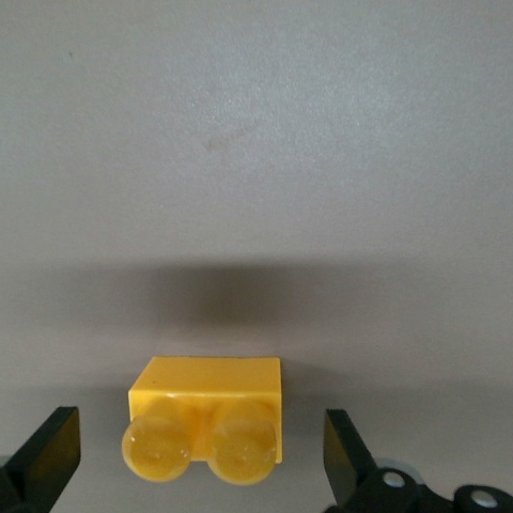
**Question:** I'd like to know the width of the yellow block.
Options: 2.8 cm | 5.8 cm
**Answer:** 5.8 cm

